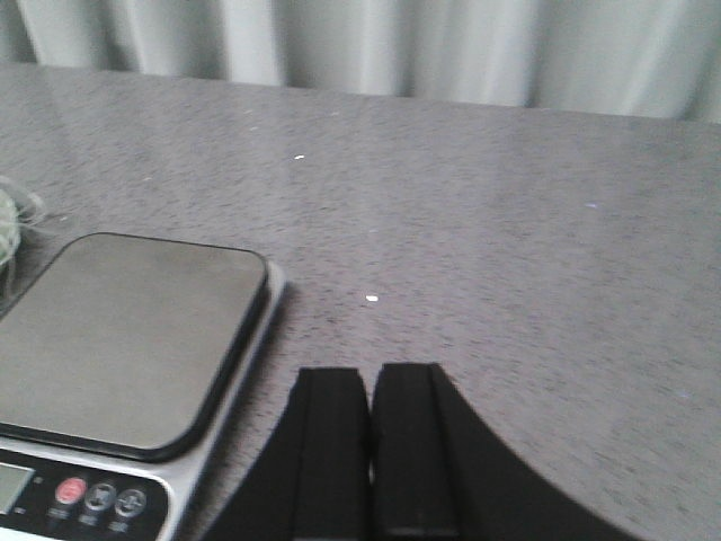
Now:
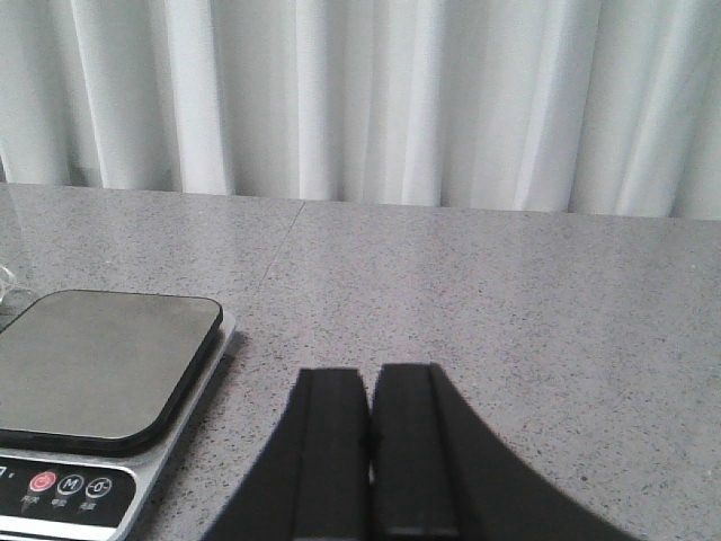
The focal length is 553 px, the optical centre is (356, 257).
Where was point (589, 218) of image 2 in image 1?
[715, 128]
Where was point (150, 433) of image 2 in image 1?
[185, 440]
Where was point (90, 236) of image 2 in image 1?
[129, 141]
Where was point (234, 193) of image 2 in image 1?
[287, 83]
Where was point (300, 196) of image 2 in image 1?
[361, 89]
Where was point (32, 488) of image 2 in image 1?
[60, 499]
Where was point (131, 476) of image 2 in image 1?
[165, 489]
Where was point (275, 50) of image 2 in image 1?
out of view
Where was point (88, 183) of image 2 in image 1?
[126, 65]
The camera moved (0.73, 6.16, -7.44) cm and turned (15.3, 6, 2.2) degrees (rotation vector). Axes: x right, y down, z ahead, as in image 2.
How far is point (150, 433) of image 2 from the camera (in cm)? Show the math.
In image 1: (185, 440)
Lens distortion: small
With the camera's turn undone = (185, 440) rotated by (-15.3, -6, -2.2) degrees = (100, 647)
Disparity in y = 647 - 433 = 214 px
Pixels from centre = 647 - 257 = 390 px
Depth = (focal length * move down - pixels from centre * move ahead) / disparity = (553 * 6.16 - 390 * (-7.44)) / 214 = (3406.48 - (-2901.6)) / 214 = 6308.08 / 214 = 29.5 cm
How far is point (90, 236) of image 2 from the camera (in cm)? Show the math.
In image 1: (129, 141)
Lens distortion: small
With the camera's turn undone = (129, 141) rotated by (-15.3, -6, -2.2) degrees = (61, 299)
Disparity in y = 299 - 236 = 63 px
Pixels from centre = 299 - 257 = 42 px
Depth = (focal length * move down - pixels from centre * move ahead) / disparity = (553 * 6.16 - 42 * (-7.44)) / 63 = (3406.48 - (-312.48)) / 63 = 3718.96 / 63 = 59.0 cm
